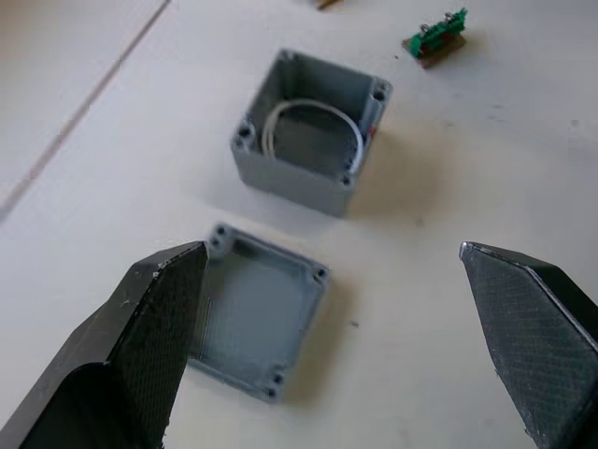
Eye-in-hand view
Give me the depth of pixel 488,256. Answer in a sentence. From where the picture was taken, pixel 488,256 is about 3.5 in away.
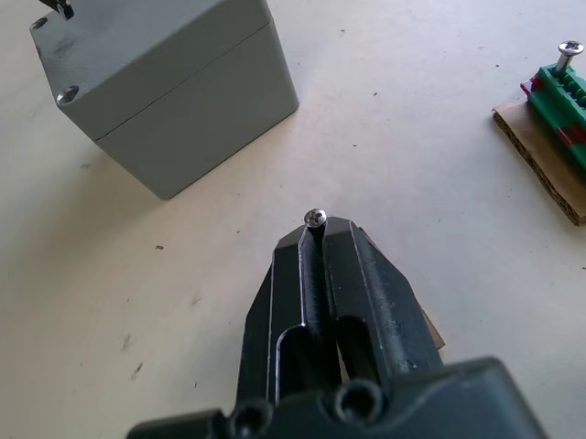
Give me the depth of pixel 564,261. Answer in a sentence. From where the picture was taken, pixel 564,261 is about 4.0 in away.
